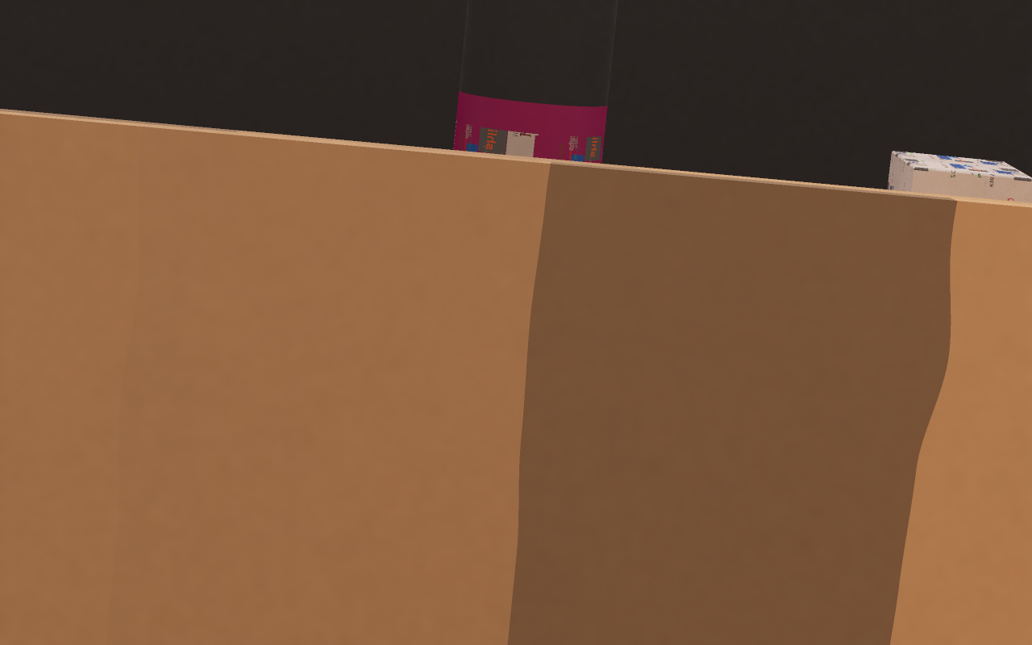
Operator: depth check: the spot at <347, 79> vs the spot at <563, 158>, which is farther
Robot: the spot at <347, 79>
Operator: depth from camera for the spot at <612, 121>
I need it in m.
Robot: roughly 2.05 m
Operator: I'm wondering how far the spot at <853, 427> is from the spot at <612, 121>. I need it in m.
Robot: roughly 1.07 m
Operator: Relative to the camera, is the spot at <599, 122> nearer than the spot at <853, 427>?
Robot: no
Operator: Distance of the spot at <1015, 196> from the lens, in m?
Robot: roughly 1.32 m
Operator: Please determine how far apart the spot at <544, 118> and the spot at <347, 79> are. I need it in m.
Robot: roughly 0.54 m
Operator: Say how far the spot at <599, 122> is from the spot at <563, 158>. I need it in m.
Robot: roughly 0.03 m
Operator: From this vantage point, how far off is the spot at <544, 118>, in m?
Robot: roughly 1.52 m
